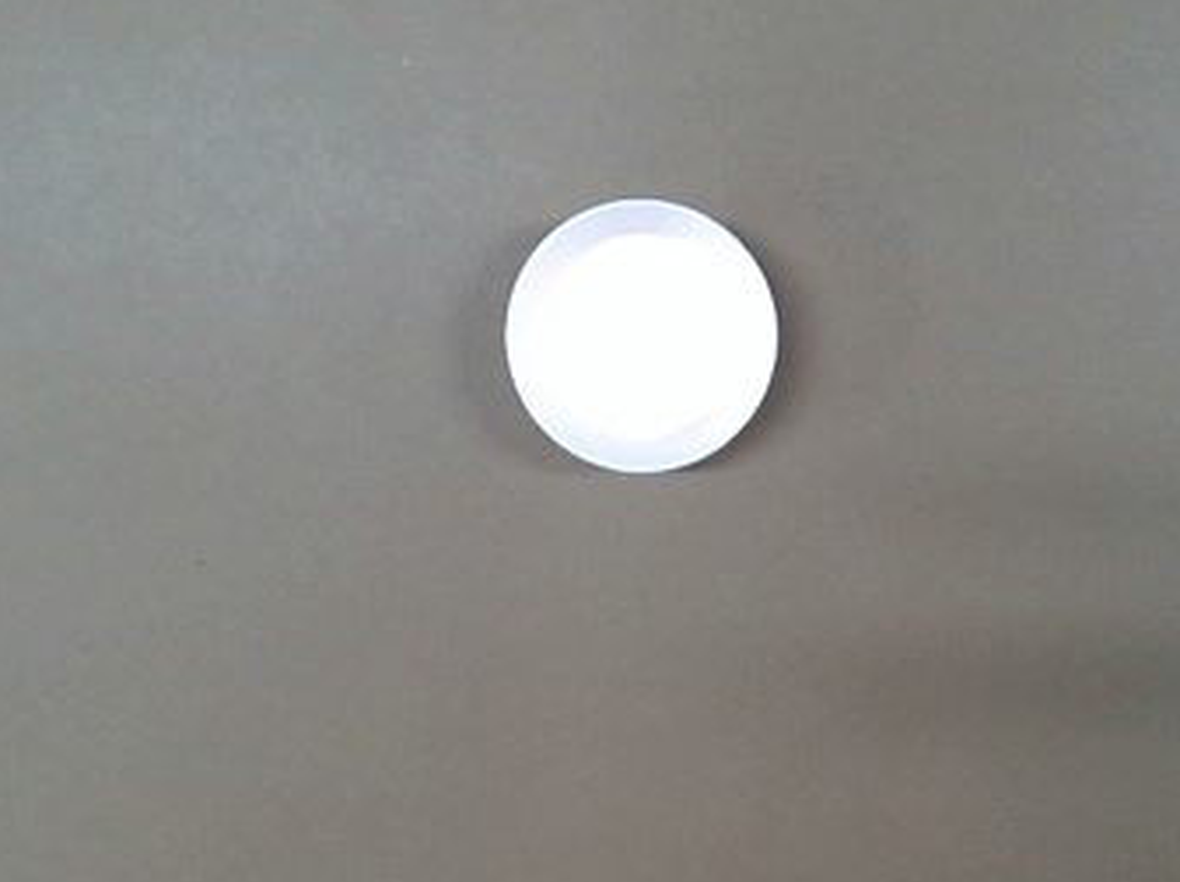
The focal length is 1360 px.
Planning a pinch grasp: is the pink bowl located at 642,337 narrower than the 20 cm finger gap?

Yes

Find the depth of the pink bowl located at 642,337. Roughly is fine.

Approximately 0.64 m

